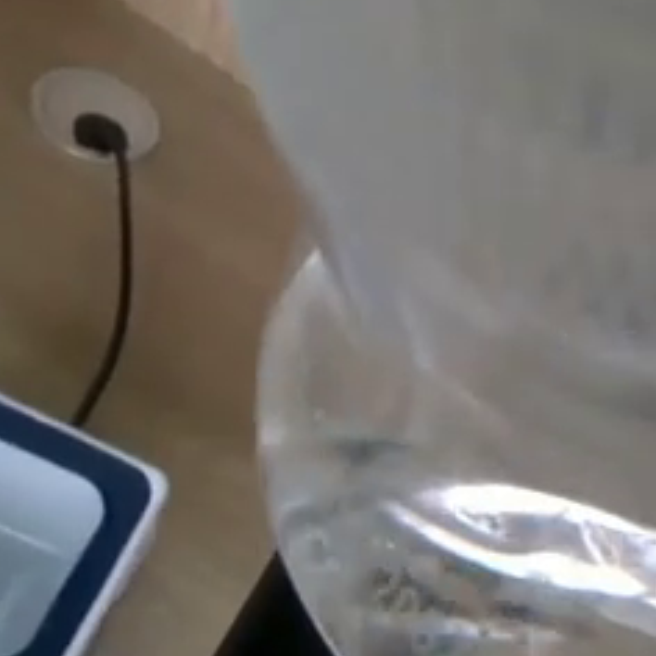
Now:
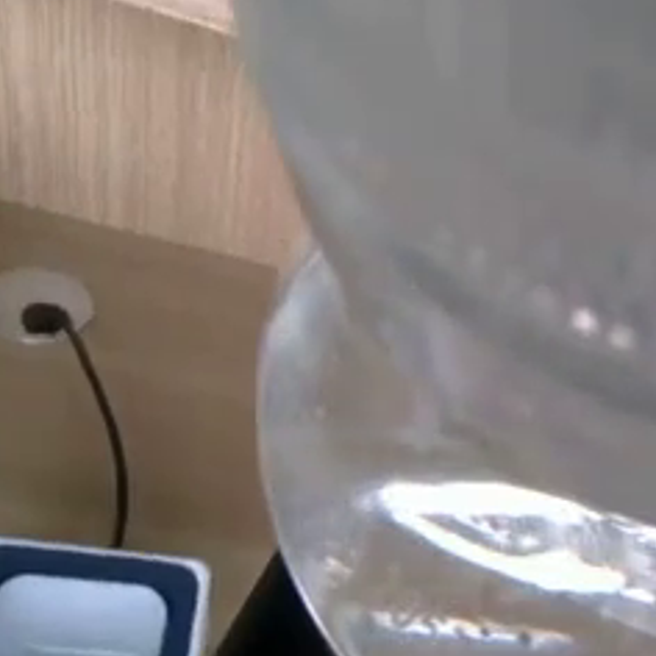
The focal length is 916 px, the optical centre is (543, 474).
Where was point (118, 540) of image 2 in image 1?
[85, 408]
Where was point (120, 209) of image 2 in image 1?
[226, 44]
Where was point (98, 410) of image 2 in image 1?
[119, 253]
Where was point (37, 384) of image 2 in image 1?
[64, 202]
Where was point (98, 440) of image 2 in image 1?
[107, 286]
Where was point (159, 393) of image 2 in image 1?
[193, 258]
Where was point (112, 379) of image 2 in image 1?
[147, 224]
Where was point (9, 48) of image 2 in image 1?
out of view
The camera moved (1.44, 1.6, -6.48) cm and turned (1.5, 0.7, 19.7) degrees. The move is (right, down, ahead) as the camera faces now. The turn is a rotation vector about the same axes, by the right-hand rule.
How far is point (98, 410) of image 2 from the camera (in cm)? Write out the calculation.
Match in image 1: (119, 253)
Lens distortion: small
Corrected for the turn = (119, 253) rotated by (-1.5, -0.7, -19.7) degrees = (61, 434)
Disparity in x = 61 - 98 = -37 px
Pixels from centre = 61 - 543 = -482 px
Depth = (focal length · move right - pixels from centre · move ahead) / disparity = (916 · 1.44 - (-482) · (-6.48)) / (-37) = (1319.04 - 3123.36) / (-37) = -1804.32 / (-37) = 48.8 cm
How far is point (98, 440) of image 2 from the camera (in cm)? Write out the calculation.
Match in image 1: (107, 286)
Lens distortion: small
Corrected for the turn = (107, 286) rotated by (-1.5, -0.7, -19.7) degrees = (61, 469)
Disparity in x = 61 - 98 = -37 px
Pixels from centre = 61 - 543 = -482 px
Depth = (focal length · move right - pixels from centre · move ahead) / disparity = (916 · 1.44 - (-482) · (-6.48)) / (-37) = (1319.04 - 3123.36) / (-37) = -1804.32 / (-37) = 48.8 cm
